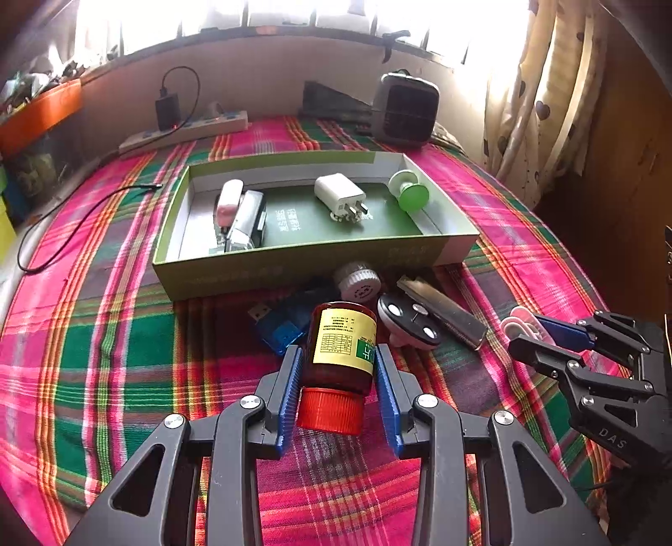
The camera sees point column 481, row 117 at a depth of 569 millimeters.
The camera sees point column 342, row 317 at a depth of 109 millimeters.
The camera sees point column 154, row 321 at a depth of 141 millimeters.
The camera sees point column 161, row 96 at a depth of 293 millimeters.
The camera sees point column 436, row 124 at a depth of 494 millimeters.
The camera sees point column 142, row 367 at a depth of 121 millimeters.
